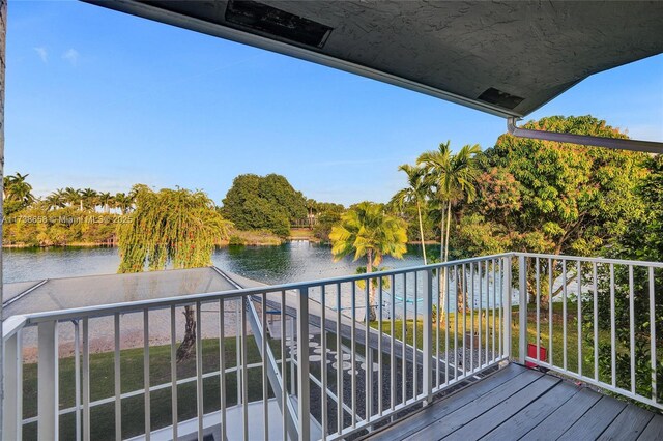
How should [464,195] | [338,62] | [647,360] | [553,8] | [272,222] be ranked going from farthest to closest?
1. [272,222]
2. [464,195]
3. [647,360]
4. [338,62]
5. [553,8]

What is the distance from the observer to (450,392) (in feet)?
7.94

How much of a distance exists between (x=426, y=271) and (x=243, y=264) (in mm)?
14832

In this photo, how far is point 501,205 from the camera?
11.6 m

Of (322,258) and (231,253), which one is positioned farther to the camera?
(322,258)

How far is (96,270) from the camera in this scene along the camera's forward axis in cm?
1230

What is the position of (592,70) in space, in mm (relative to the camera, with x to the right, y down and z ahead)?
(1562, -897, 2010)

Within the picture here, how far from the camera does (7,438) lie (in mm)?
970

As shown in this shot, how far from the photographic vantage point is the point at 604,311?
3701mm

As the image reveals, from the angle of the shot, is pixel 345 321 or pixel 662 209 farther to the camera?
pixel 345 321

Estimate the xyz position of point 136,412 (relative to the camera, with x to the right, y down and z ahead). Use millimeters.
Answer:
(-4905, 4827, 8422)

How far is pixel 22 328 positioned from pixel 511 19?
7.36 feet

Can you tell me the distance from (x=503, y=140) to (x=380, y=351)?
1237cm

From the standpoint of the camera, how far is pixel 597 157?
10.8 metres

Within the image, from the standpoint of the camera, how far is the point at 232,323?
11.4 metres

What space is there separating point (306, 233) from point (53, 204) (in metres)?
10.6

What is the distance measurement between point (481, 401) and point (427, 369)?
40 cm

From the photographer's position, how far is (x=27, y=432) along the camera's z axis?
5914 mm

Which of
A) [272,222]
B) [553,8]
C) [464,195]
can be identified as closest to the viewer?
[553,8]

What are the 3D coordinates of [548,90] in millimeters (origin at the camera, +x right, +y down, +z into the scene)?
(1484, -889, 2293)

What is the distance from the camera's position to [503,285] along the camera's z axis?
2791 millimetres

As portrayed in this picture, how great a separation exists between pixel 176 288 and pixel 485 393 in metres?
8.26
